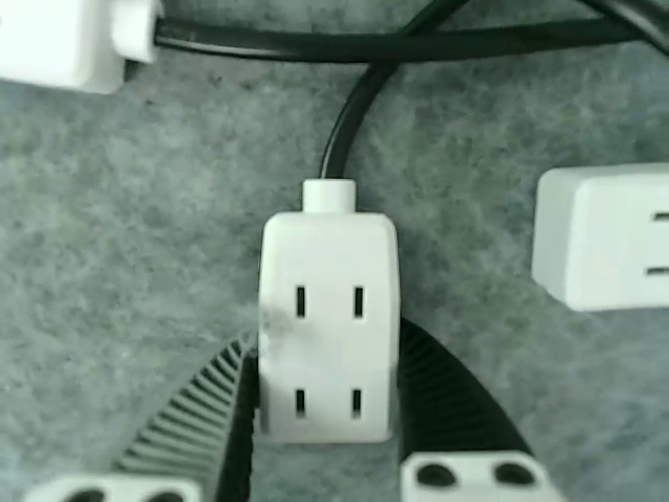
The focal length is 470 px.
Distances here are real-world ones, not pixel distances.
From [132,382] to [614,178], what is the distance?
12.5 centimetres

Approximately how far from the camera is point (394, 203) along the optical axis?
0.385 ft

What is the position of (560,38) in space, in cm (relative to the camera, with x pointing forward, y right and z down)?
(9.5, 4.5, -4.3)

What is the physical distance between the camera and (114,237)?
113 millimetres

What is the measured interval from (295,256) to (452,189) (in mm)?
46

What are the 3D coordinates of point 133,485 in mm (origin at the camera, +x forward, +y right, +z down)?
(71, -30, 35)

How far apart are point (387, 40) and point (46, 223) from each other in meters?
0.09

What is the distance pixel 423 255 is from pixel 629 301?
0.05 metres

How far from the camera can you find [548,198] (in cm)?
11.3

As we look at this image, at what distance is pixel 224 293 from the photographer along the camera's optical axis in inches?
4.74

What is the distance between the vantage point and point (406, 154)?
114 mm

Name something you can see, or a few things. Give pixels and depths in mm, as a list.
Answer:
- white outlet socket (329, 315): 99 mm

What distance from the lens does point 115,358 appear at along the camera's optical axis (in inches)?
4.83

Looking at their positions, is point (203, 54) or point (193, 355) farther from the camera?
point (193, 355)

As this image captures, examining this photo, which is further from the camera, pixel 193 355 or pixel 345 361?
pixel 193 355

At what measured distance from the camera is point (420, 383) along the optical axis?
0.319ft

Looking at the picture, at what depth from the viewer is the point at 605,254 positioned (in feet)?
0.34

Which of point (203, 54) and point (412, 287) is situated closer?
point (203, 54)
